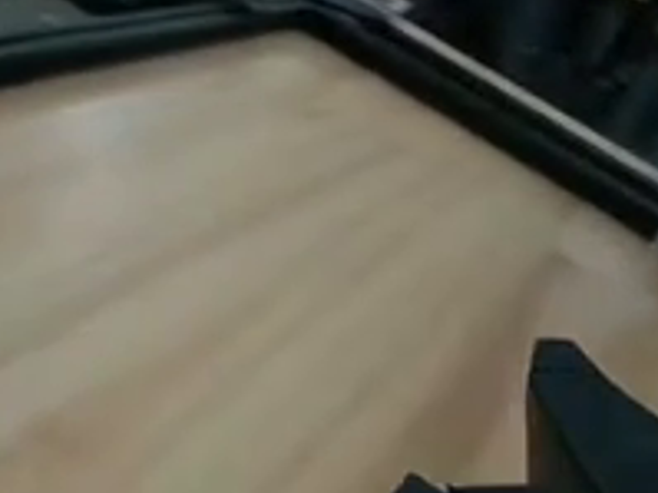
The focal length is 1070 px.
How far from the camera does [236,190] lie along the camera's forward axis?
539 mm

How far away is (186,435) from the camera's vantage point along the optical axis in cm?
36.7

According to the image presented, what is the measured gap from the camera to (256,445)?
37.9cm

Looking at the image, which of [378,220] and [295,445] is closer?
[295,445]

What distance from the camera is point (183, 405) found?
38.1cm

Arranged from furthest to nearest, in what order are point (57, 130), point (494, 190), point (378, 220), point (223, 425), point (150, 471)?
point (494, 190) → point (378, 220) → point (57, 130) → point (223, 425) → point (150, 471)

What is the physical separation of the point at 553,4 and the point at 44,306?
2.903m

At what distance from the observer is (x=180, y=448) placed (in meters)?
0.362

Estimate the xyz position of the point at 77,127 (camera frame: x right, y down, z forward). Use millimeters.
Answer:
(-117, -57, 525)

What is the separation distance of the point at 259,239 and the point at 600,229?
307 mm

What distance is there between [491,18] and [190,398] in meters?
2.518

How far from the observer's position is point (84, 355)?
38.3 cm

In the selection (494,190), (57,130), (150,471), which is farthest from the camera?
(494,190)

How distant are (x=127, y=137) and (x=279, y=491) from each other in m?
0.238

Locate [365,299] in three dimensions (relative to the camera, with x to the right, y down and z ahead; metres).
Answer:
(0.018, 0.024, 0.500)

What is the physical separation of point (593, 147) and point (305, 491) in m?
0.512

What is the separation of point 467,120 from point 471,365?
0.333m

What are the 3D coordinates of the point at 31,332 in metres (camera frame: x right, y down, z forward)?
(-0.100, 0.029, 0.382)

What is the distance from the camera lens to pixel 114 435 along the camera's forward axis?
35.3 cm

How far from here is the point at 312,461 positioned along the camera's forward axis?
1.252 feet

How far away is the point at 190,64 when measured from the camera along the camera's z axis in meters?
0.660

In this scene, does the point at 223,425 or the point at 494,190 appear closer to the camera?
the point at 223,425
